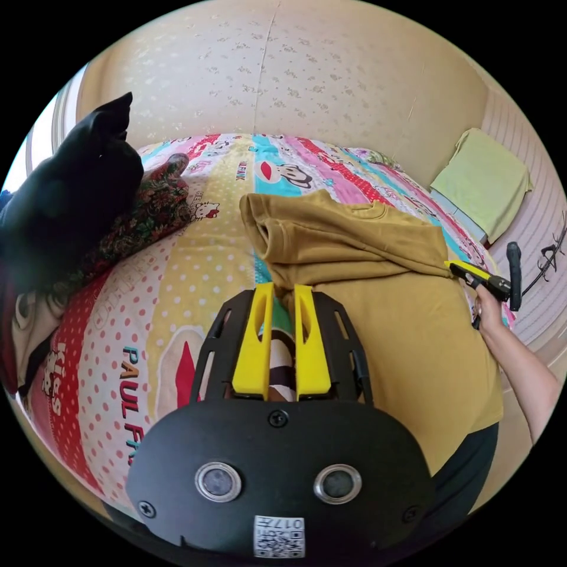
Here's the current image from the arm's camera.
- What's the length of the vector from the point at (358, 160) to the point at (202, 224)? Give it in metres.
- 1.27 meters
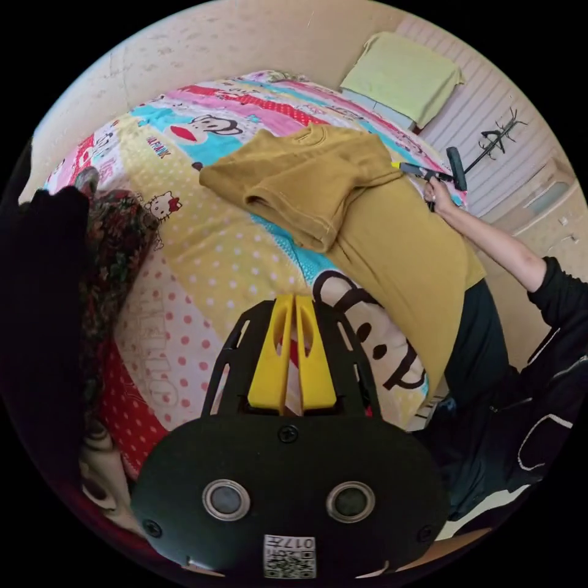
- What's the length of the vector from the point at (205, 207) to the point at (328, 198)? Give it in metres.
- 0.18 meters
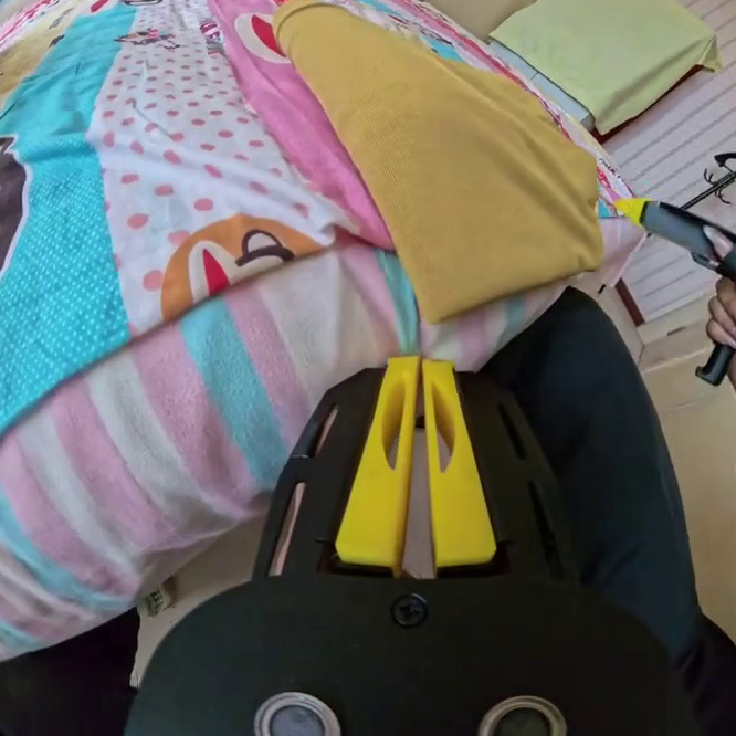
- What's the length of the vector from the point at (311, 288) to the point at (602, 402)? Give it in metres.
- 0.29 meters
